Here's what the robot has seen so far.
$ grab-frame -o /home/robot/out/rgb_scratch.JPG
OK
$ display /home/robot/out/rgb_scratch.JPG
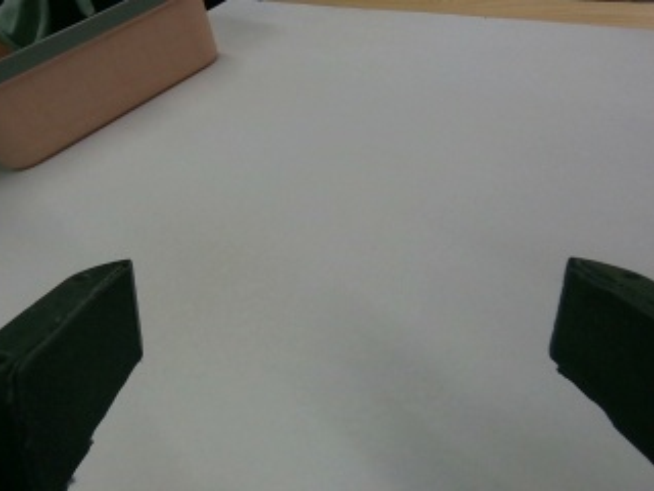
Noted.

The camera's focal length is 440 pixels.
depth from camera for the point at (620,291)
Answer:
Approximately 7.9 centimetres
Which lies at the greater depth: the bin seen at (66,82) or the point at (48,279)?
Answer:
The bin seen at (66,82)
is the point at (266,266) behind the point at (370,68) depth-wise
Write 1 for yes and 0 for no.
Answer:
0
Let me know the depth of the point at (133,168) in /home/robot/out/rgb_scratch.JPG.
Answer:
Approximately 34.8 centimetres
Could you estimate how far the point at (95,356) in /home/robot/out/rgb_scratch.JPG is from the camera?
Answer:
Approximately 7.2 centimetres
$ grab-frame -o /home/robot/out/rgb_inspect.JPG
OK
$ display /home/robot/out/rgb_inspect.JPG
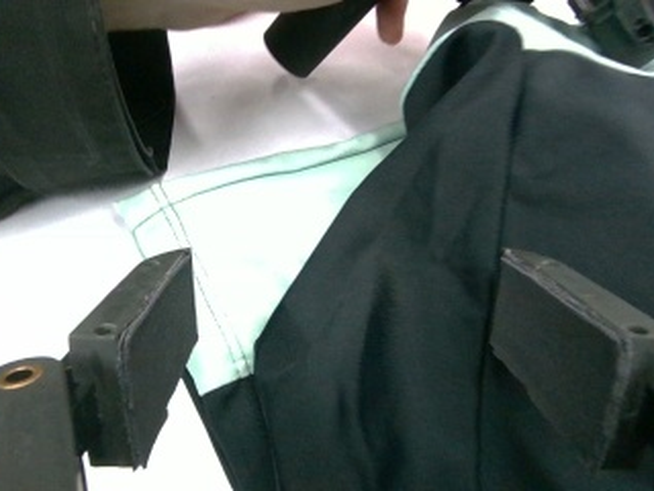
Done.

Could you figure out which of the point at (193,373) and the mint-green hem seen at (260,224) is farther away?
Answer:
The mint-green hem seen at (260,224)
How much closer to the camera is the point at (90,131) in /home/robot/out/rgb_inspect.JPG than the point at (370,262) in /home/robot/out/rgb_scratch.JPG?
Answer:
11.3 centimetres
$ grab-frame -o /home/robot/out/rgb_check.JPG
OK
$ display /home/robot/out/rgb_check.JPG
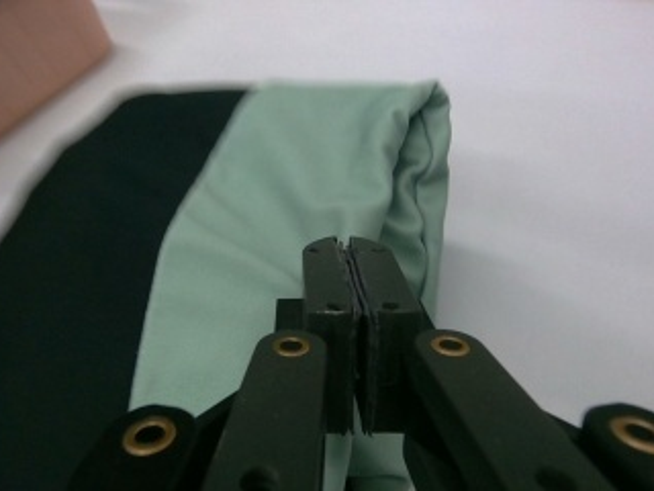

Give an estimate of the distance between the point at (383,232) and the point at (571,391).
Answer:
Approximately 8.3 centimetres
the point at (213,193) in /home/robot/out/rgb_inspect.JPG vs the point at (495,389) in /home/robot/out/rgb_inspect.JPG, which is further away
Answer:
The point at (213,193) in /home/robot/out/rgb_inspect.JPG
